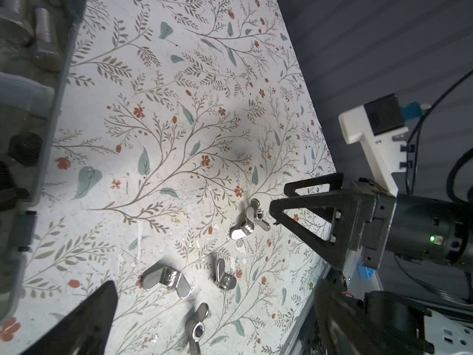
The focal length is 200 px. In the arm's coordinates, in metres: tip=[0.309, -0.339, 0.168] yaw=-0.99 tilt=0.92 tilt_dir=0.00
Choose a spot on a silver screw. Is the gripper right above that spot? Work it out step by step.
Silver screw: at (11, 25)
Spot straight below the gripper: (129, 261)
Offset right in the image ~ -0.120 m
Offset up in the image ~ 0.184 m
Image right, in the arm's axes = (cos(yaw), sin(yaw)) = (cos(-0.99), sin(-0.99)) = (0.549, -0.836)
Image up, in the arm's axes = (-sin(yaw), cos(yaw)) = (0.836, 0.549)
Move = offset right * image right + offset up * image up = -0.120 * (0.549, -0.836) + 0.184 * (0.836, 0.549) = (0.088, 0.201) m
New position = tip + move = (0.309, -0.339) + (0.088, 0.201) = (0.397, -0.138) m
Length of the move = sqrt(0.088**2 + 0.201**2) = 0.219 m
Lined up (within 0.02 m)? 0.219 >= 0.02, so no
